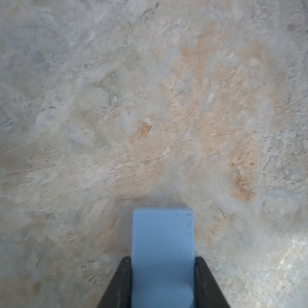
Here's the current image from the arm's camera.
Report the horizontal and vertical correction that brings the gripper in line with the blue block at (162, 234). (in mm) No need to be exact.
Jog 1 mm to the left and 16 mm up.
